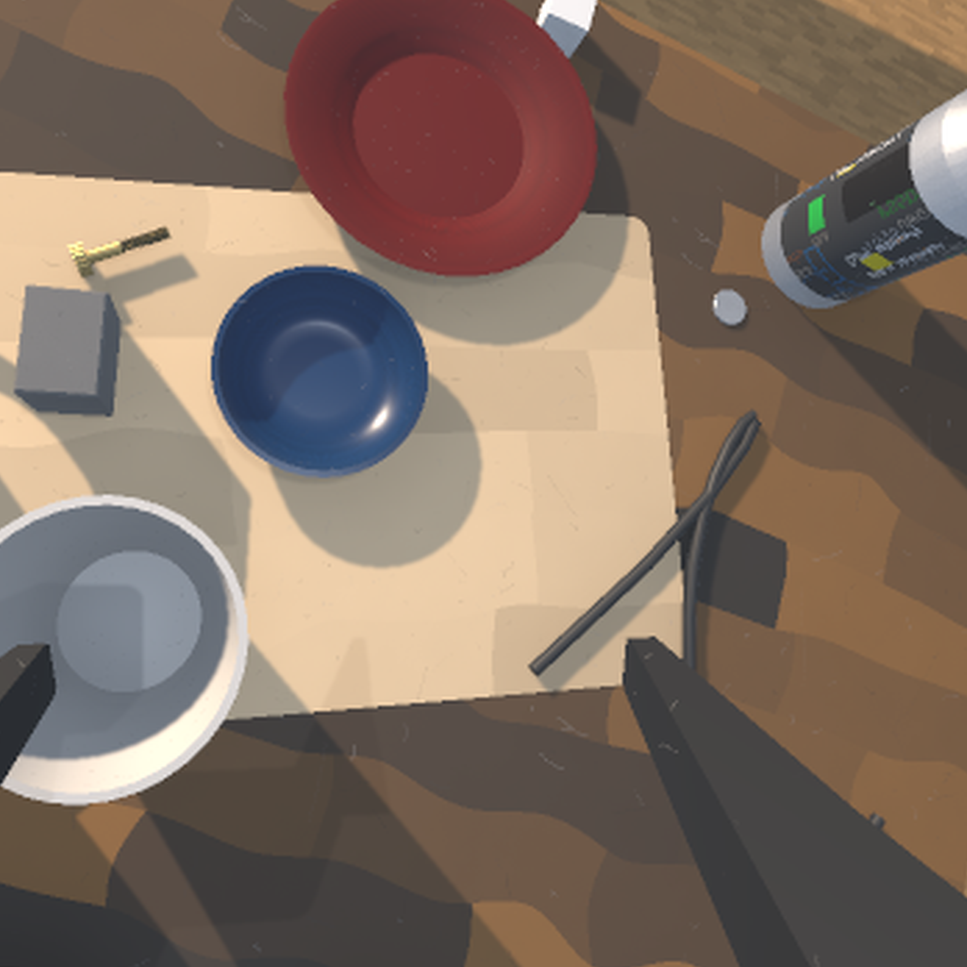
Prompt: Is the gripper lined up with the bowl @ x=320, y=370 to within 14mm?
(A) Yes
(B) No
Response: B

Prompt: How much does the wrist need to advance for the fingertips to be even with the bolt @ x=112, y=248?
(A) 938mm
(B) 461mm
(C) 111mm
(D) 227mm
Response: D

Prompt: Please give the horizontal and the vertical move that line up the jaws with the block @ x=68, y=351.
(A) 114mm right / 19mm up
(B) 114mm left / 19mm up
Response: B

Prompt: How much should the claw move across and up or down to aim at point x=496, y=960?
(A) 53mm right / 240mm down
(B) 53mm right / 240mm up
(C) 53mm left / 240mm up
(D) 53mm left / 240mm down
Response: A

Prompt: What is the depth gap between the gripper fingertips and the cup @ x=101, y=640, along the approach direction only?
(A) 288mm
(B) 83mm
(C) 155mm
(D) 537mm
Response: C

